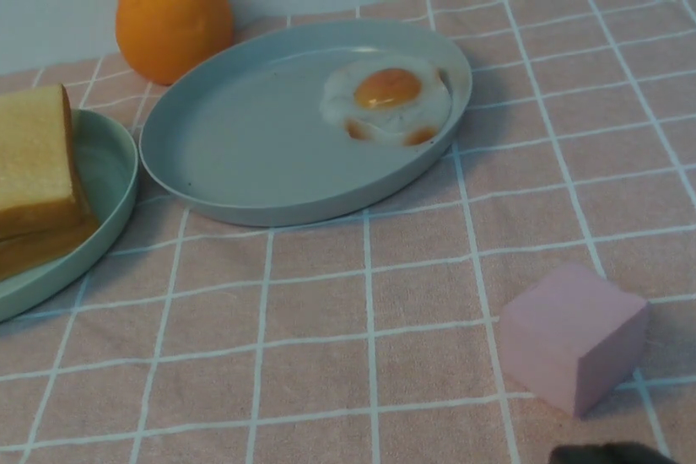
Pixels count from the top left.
A sideways reach starts at the egg at (x=385, y=102) and ends at the pink cube at (x=576, y=321). Which image direction is that, right or left?
right
If a grasp were aimed at the exact centre of this view, on which side of the gripper would the grey plate at (x=242, y=150) be, right or left?
left
Would a gripper starting at the right edge of the image have less or more risk of hitting the pink cube at (x=576, y=321) than one at the left edge?
more
Cutting away the image from the top down, is the egg at (x=385, y=102) gone before the pink cube at (x=576, y=321)?
yes
Would a depth camera at this viewpoint give the egg at (x=385, y=102) a lesser depth reading than the pink cube at (x=576, y=321)?
no
If this photo were flipped upside down, would the egg at (x=385, y=102) appear below the pink cube at (x=576, y=321)?
yes
